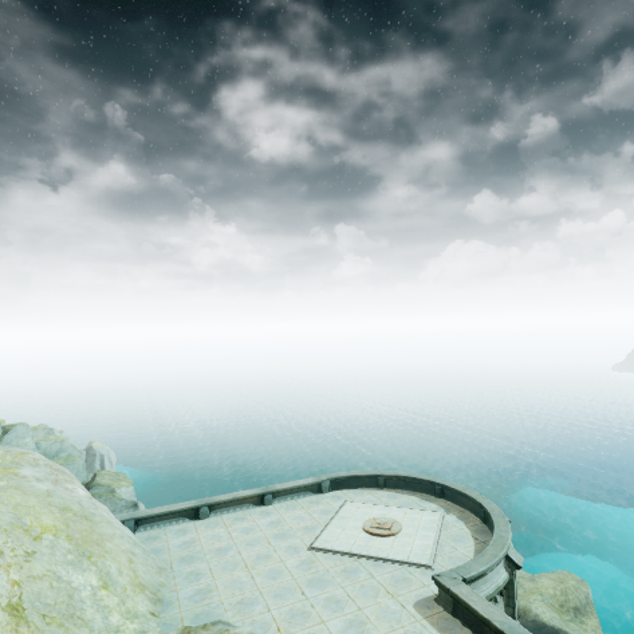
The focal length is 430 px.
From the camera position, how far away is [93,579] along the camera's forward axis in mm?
16350

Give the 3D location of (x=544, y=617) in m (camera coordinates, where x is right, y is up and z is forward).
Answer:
(13.36, -17.39, 25.76)

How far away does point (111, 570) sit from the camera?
56.3ft

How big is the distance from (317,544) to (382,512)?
4.79 meters

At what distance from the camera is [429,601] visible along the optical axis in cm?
1672

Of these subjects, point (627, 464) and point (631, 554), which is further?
point (627, 464)

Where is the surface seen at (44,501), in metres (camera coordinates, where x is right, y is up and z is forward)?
(-10.88, -7.38, 18.16)

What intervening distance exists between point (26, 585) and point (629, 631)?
130 feet

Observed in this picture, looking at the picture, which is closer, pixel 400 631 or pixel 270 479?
pixel 400 631

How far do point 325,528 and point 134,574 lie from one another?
9037 millimetres

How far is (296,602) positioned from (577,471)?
81.4 meters

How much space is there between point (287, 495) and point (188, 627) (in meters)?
11.2

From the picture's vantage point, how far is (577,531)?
47.8m

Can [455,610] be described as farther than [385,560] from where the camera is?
No

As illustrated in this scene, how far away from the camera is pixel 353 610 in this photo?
16.4 meters

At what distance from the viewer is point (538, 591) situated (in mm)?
27758

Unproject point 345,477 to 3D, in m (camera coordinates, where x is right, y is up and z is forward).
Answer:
(1.90, -10.20, 28.11)

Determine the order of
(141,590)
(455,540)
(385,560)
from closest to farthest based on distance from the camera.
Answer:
(141,590)
(385,560)
(455,540)

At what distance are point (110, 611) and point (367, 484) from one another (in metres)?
16.3

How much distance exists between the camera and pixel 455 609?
1591 cm

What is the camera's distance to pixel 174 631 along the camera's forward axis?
51.6 feet

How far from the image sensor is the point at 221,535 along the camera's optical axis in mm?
22697

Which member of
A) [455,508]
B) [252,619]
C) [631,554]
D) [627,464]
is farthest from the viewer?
[627,464]
